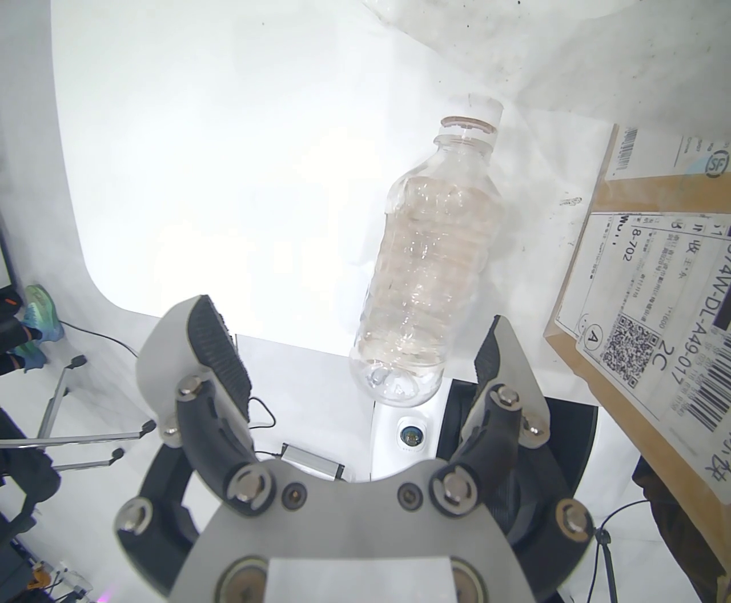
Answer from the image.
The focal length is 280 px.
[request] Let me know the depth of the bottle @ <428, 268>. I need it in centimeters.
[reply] 15.0 centimeters from the camera.
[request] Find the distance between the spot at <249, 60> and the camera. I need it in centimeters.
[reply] 17.9 centimeters or so.
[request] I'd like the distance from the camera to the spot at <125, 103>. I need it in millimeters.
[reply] I'd say 207 millimeters.
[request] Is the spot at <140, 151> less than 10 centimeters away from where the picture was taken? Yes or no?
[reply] no
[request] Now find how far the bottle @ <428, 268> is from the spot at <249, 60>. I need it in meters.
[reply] Estimated: 0.191 meters.
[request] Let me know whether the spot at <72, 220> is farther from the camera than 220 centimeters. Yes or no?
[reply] no
